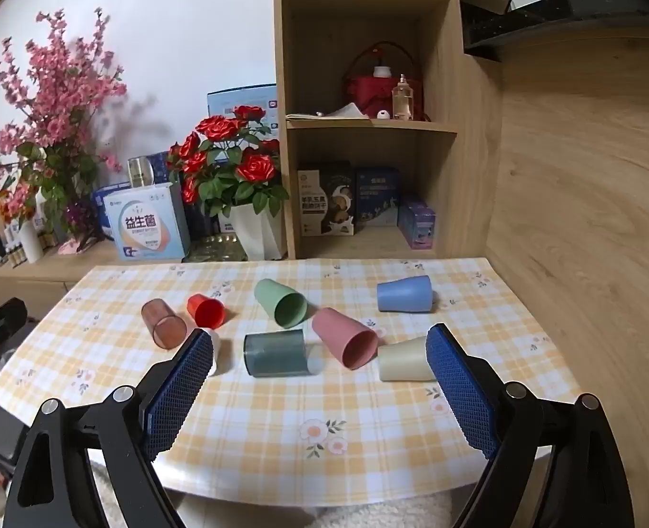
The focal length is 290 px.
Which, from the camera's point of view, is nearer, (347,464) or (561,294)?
(347,464)

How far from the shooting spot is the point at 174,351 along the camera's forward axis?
1.547 feet

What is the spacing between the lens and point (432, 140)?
76.4 centimetres

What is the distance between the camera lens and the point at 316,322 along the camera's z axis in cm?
49.1

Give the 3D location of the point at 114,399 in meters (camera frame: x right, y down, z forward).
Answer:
(-0.061, 0.040, 0.063)

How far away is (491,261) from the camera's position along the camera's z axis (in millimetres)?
712

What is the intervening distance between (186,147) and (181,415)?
687 mm

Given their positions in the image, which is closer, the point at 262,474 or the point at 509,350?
the point at 262,474

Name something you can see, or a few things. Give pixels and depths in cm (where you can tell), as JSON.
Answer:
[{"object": "red cup", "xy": [206, 310], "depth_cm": 52.5}, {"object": "pink cup", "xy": [344, 338], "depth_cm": 42.2}, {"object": "brown clear cup", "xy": [163, 323]}, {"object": "blue cup", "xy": [404, 295], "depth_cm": 54.0}, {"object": "dark teal cup", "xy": [275, 353], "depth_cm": 40.9}, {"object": "yellow checked table", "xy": [274, 453], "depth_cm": 31.5}]

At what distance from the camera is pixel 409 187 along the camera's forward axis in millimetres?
1001

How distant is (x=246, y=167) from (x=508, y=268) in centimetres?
66.5

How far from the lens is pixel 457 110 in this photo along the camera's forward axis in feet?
1.917

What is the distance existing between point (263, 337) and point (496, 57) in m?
0.806

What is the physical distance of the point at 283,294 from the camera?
1.684 ft

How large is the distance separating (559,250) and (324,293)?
50.7cm

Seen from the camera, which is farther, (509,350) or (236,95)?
(236,95)

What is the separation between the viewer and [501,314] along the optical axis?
0.539 m

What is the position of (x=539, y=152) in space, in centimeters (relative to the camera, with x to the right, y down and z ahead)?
(45.2, -22.6, 46.0)
